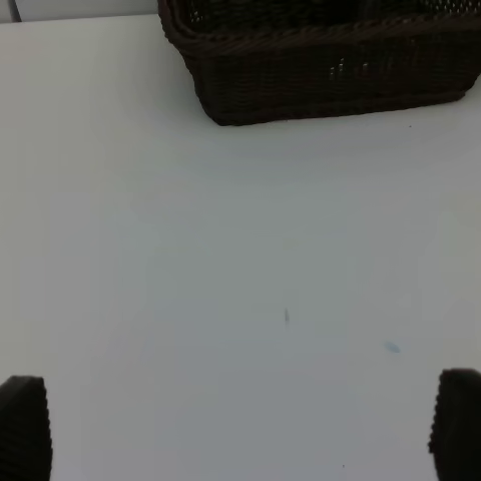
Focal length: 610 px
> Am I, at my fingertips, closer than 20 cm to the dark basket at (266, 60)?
no
